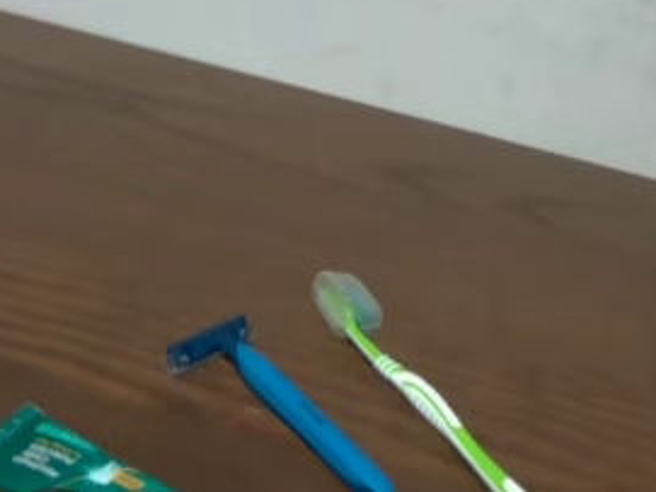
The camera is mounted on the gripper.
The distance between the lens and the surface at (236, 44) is 24.8 inches.
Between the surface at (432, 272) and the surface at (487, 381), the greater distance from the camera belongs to the surface at (432, 272).
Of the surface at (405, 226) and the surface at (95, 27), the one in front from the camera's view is the surface at (405, 226).
